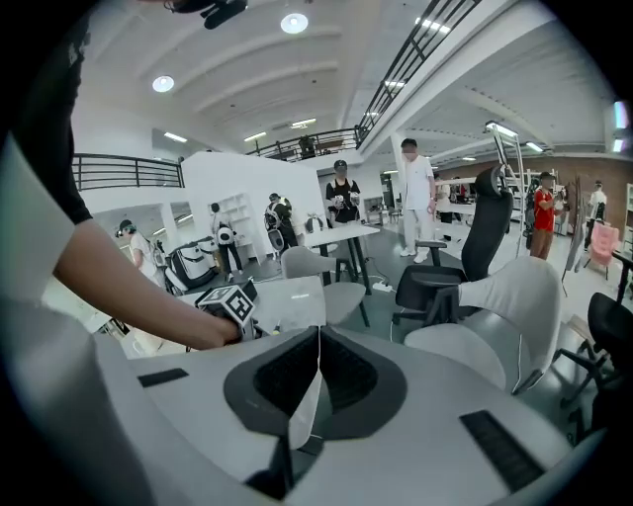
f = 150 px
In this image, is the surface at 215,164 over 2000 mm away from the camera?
Yes
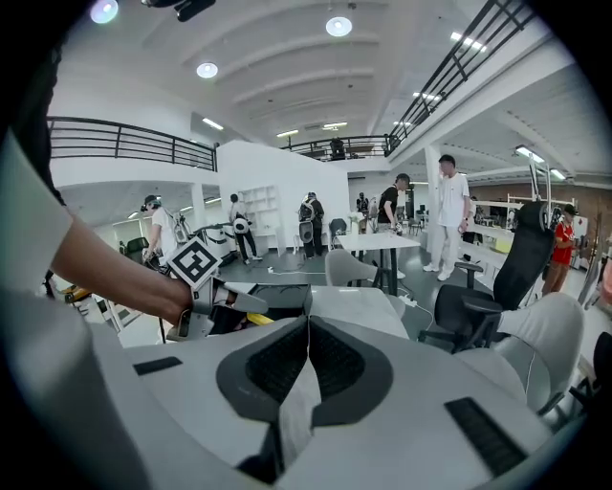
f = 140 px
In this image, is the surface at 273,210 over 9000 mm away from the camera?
No
